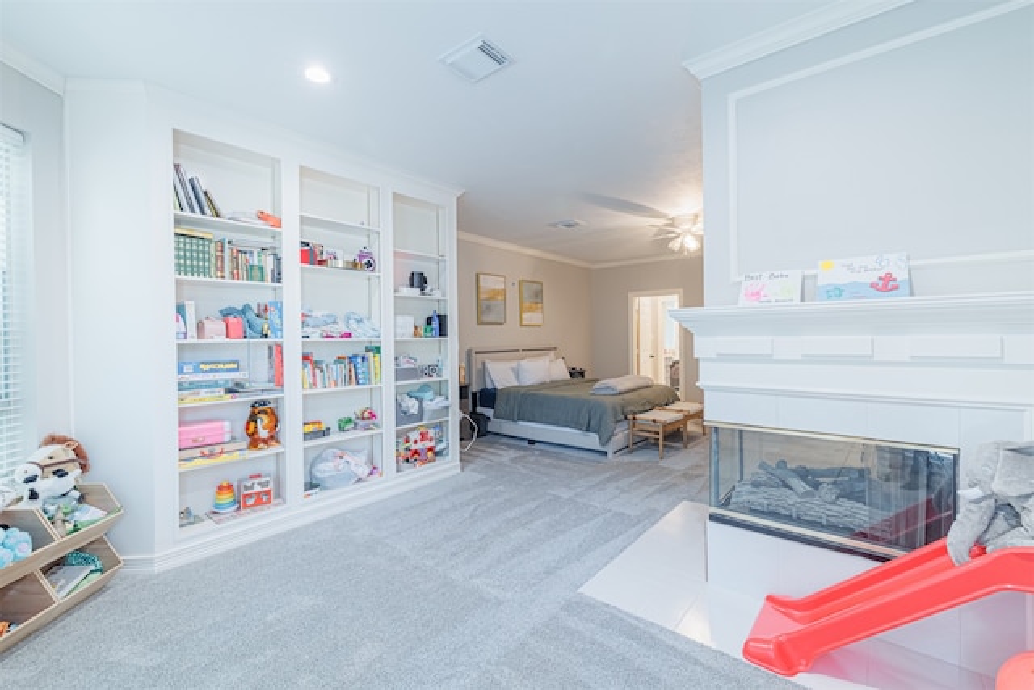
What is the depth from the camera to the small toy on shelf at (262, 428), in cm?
293.4
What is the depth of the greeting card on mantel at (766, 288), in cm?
197.9
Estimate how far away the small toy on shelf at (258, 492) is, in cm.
293.8
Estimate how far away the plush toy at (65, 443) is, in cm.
222.7
